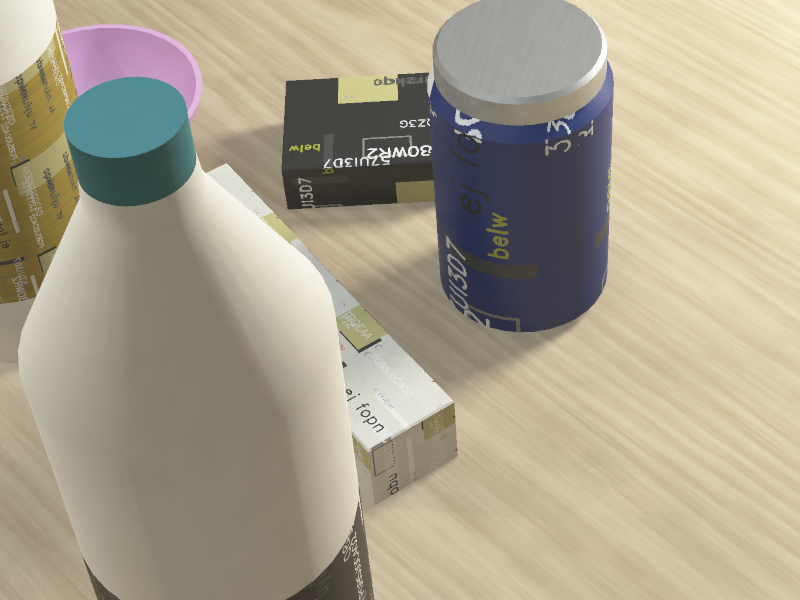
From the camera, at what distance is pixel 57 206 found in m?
0.731

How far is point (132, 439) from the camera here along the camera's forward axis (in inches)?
17.39

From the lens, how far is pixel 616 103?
87.9cm

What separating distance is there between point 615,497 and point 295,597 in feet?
0.781

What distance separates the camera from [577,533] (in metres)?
0.699

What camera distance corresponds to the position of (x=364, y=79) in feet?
2.829

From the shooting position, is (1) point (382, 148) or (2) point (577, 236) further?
(1) point (382, 148)

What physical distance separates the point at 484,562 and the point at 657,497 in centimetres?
7.8

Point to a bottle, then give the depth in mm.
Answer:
[189,377], 436 mm

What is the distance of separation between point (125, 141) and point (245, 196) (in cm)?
38.5

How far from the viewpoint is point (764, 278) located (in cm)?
78.9

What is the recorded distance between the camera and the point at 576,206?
72.0 cm

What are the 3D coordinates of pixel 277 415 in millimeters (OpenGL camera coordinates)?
(-32, -30, -449)

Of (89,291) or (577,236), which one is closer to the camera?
(89,291)

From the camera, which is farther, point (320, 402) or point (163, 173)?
point (320, 402)

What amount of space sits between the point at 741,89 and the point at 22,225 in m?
0.378

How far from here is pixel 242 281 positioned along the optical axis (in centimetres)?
43.9

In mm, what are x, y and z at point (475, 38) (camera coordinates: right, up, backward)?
(31, 107, -701)
